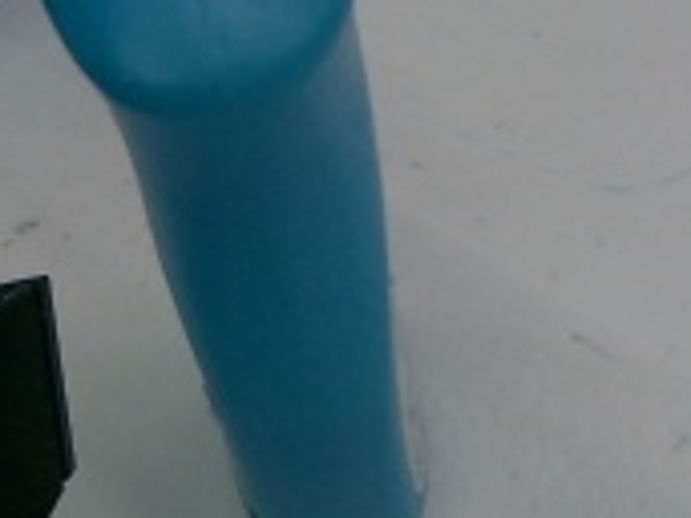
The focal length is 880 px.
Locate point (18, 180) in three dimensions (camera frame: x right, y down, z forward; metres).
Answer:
(-0.132, -0.032, 0.361)

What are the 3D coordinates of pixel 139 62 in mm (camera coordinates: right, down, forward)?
(-28, -27, 120)

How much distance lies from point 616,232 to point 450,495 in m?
0.11

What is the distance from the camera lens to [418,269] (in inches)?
11.55

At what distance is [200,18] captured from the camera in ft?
0.39

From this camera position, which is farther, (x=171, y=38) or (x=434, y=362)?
(x=434, y=362)

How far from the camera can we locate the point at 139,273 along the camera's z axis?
1.020ft

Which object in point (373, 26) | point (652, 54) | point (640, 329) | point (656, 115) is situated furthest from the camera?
point (373, 26)

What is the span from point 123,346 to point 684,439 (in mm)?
173

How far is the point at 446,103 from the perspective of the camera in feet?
1.18

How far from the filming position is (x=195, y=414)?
263 mm

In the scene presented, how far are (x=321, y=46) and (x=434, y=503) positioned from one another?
144 mm

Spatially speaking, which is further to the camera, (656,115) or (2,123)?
(2,123)

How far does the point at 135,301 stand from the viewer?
30.1cm

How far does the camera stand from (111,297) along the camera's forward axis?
0.998 feet

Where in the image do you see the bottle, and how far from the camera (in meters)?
(248, 151), 0.131 meters

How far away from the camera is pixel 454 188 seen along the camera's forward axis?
1.056 feet
